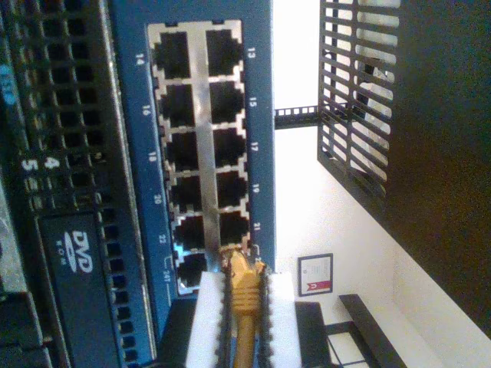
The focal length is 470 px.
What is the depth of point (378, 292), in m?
3.675
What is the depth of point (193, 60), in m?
0.132
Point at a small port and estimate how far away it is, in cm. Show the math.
Position in the image: (227, 99)
Opposite edges: (226, 82), (228, 122)
Span in the image = √((228 - 226)² + (122 - 82)²) = 40 px
Actual span ≈ 1.2 cm
Distance = focal length · actual span / span in the image = 470 · 1.2 / 40 = 14.1 cm
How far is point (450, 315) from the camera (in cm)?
293.6
